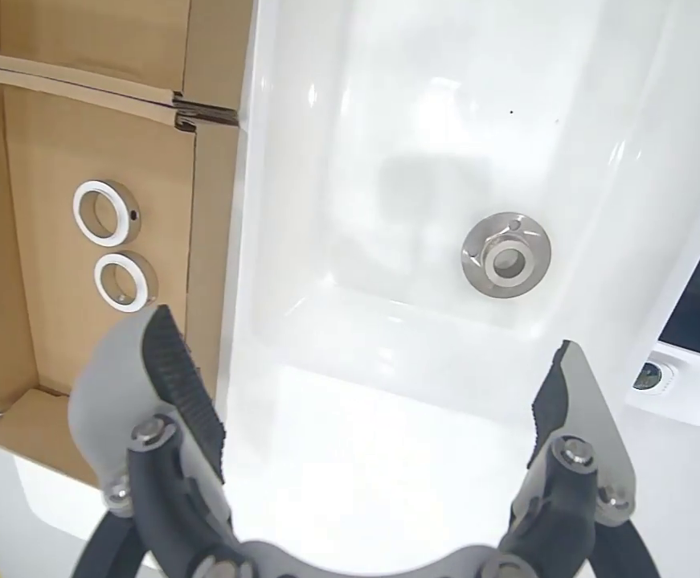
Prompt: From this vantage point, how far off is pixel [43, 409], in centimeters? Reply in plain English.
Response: The estimated depth of pixel [43, 409] from the camera is 37.6 cm.

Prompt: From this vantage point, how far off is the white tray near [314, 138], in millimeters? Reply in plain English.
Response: Measured from the camera, the white tray near [314, 138] is 261 mm away.

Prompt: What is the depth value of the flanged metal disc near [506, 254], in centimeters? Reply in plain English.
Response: The distance between the lens and the flanged metal disc near [506, 254] is 23.5 cm.

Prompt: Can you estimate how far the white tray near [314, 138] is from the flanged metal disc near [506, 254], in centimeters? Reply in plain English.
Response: The distance of the flanged metal disc near [506, 254] from the white tray near [314, 138] is about 14.4 cm.

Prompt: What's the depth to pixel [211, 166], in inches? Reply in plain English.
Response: From the lens, pixel [211, 166] is about 9.6 in away.

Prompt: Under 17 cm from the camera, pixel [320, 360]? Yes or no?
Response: No

